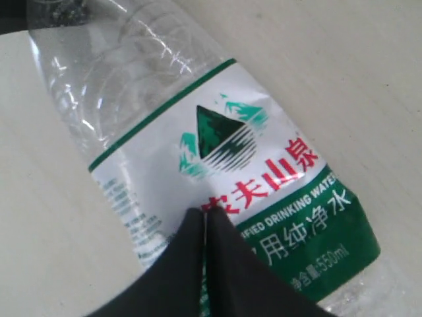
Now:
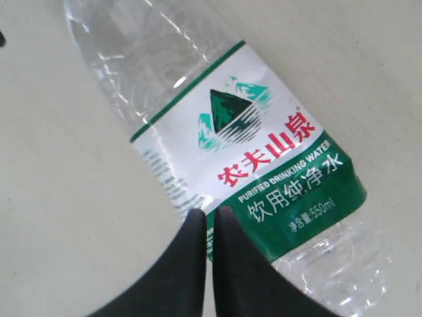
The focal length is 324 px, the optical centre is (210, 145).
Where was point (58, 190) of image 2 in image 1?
[14, 226]
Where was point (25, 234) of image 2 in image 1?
out of view
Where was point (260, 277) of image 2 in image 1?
on the gripper
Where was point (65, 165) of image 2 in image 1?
[24, 196]
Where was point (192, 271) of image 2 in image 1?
on the gripper
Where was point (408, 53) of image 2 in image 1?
out of view
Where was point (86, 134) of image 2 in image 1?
[49, 160]
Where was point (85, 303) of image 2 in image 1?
out of view
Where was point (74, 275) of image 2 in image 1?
out of view
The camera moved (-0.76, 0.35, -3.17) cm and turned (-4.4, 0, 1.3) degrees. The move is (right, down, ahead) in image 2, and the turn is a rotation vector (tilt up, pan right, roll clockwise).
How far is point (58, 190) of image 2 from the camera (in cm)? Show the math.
In image 1: (14, 226)
Lens distortion: small
Corrected for the turn = (14, 226) rotated by (4.4, 0, -1.3) degrees = (19, 204)
Disparity in x = 19 - 58 = -39 px
Pixels from centre = 19 - 210 = -191 px
Depth = (focal length * move right - pixels from centre * move ahead) / disparity = (324 * (-0.76) - (-191) * (-3.17)) / (-39) = (-246.24 - 605.47) / (-39) = -851.71 / (-39) = 21.8 cm
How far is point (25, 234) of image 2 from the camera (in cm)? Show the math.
In image 1: out of view, so can't triangulate
Depth by eye ~ 23.2 cm
